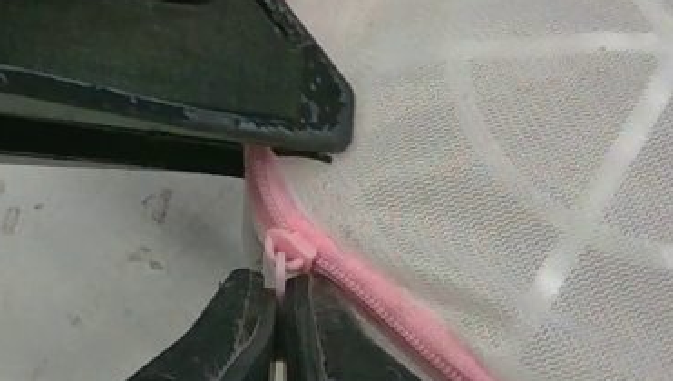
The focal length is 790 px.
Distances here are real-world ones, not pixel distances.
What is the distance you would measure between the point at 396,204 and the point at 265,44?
4.1 centimetres

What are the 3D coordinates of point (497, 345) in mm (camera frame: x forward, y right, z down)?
(149, 30, 29)

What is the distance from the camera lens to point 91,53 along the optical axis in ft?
0.419

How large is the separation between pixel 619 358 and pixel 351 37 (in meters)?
0.085

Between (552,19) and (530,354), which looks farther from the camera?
(552,19)

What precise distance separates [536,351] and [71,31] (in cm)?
10.0

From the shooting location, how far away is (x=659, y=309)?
0.150m

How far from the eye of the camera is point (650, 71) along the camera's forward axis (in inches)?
6.43

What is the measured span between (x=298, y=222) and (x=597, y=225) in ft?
0.189

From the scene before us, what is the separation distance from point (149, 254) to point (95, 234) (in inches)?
0.95

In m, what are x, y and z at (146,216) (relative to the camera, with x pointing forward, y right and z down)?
(0.296, -0.073, 0.010)

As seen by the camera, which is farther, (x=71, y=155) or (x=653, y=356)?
(x=71, y=155)

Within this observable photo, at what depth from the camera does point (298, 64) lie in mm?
144

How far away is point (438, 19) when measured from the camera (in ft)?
0.563

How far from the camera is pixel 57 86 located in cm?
11.9

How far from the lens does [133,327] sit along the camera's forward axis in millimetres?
278

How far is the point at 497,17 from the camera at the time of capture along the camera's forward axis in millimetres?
170

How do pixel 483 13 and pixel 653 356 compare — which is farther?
pixel 483 13

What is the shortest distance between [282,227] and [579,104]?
0.214 ft

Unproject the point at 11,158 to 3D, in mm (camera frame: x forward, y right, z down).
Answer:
(177, -75, -7)

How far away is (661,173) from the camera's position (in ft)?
0.514
